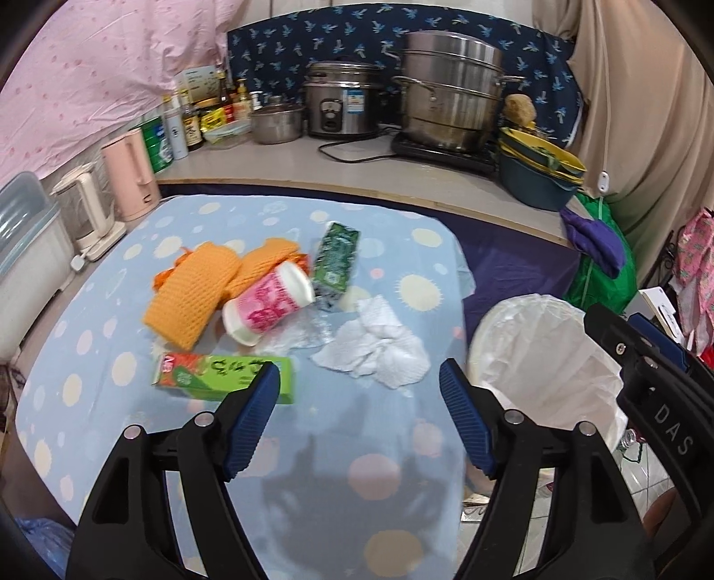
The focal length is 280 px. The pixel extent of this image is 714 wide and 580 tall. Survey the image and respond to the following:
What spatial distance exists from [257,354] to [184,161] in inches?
32.06

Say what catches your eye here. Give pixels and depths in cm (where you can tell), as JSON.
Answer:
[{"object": "tipped pink-and-white paper cup", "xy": [268, 308], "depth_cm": 25.5}, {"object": "flat green carton", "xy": [223, 375], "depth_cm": 23.5}, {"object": "dotted pale-blue tablecloth", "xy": [112, 286]}, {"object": "crumpled white tissue", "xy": [379, 348], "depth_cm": 28.1}, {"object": "dark green drink carton", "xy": [335, 263], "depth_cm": 32.4}]

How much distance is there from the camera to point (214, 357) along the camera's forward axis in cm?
24.7

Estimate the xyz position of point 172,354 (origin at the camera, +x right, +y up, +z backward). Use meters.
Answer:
(-0.200, -0.070, -0.242)

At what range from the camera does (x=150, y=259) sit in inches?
15.42

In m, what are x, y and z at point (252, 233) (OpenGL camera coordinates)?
(-0.182, 0.097, -0.445)

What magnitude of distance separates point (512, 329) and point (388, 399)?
0.220 meters

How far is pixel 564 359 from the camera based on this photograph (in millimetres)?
336

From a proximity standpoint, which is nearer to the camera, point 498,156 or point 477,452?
point 477,452

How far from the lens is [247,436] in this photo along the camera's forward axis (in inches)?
2.94

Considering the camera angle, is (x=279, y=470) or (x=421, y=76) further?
(x=421, y=76)

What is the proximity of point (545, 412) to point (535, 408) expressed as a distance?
29 mm

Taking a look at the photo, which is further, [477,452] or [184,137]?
[184,137]

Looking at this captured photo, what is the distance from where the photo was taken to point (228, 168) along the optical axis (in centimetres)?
61.6

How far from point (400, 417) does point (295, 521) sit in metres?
0.145

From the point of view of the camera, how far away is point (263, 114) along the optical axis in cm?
66.4

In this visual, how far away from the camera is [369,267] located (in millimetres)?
392

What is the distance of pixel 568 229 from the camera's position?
446 millimetres
